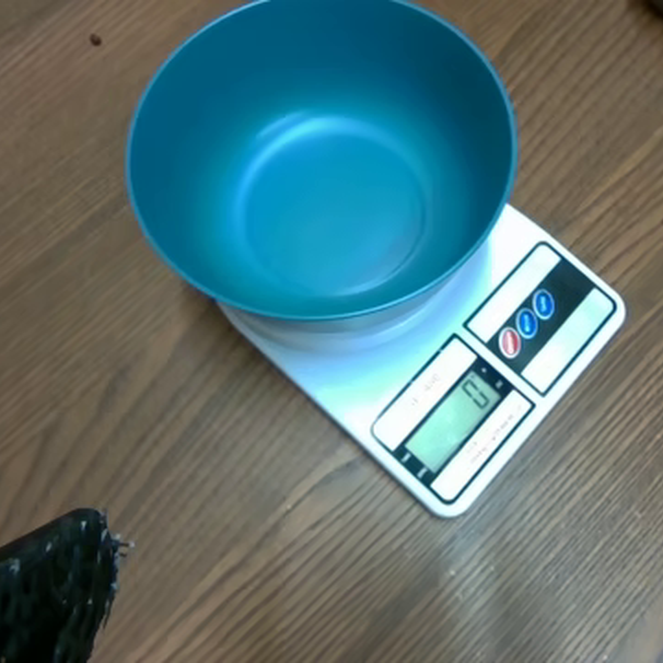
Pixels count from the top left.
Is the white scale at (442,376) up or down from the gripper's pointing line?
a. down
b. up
a.

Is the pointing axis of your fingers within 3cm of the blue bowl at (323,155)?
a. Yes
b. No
b.

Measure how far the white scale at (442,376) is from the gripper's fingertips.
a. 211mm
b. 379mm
a.

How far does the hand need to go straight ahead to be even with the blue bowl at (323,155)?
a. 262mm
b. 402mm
a.

